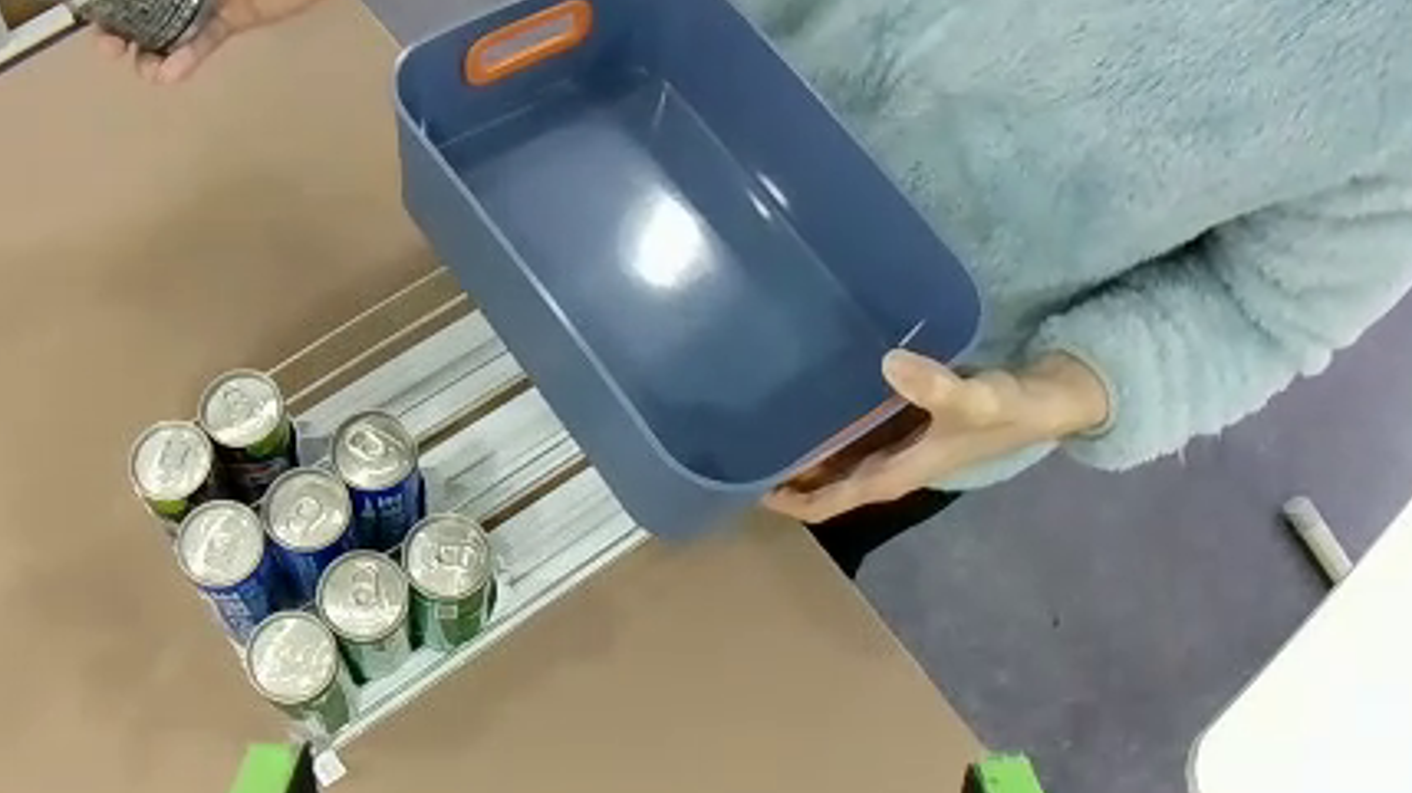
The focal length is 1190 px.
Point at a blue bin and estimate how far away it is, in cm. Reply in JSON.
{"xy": [702, 271], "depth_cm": 64.7}
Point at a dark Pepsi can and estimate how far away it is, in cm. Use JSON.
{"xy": [307, 501], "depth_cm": 66.2}
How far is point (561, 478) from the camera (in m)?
0.836
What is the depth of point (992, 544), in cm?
185.7
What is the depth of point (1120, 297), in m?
0.637
